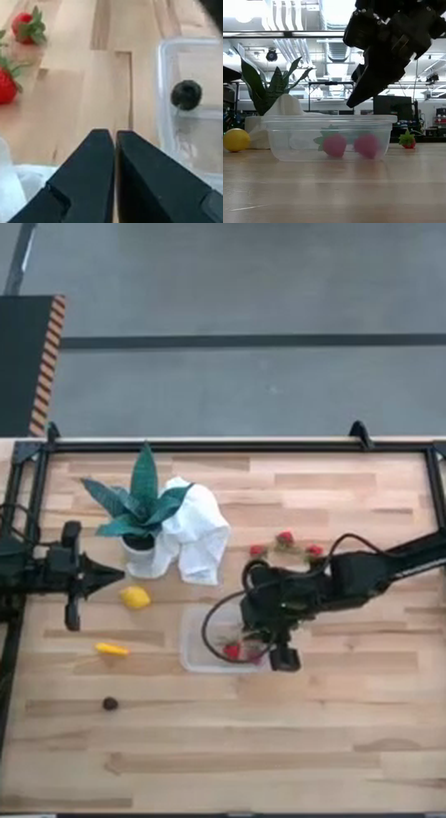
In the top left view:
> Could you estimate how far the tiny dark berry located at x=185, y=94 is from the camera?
Roughly 15.7 inches.
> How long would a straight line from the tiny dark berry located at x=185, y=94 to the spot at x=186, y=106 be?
Roughly 0.4 inches.
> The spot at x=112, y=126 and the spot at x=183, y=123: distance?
Roughly 2.4 inches.
